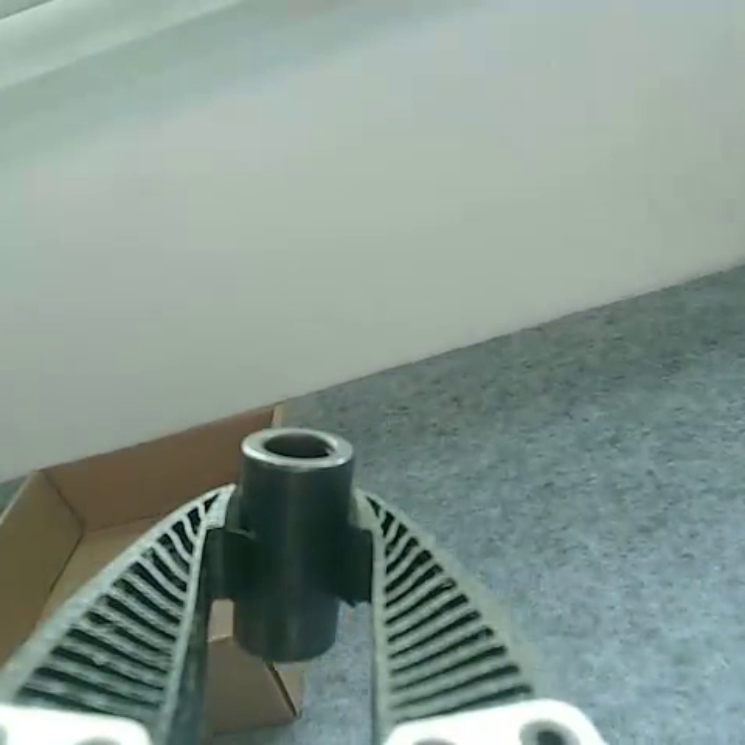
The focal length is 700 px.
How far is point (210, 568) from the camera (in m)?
0.11
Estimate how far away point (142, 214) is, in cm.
43.1
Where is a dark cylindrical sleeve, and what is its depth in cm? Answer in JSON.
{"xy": [294, 568], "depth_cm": 11.2}
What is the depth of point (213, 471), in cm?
38.9
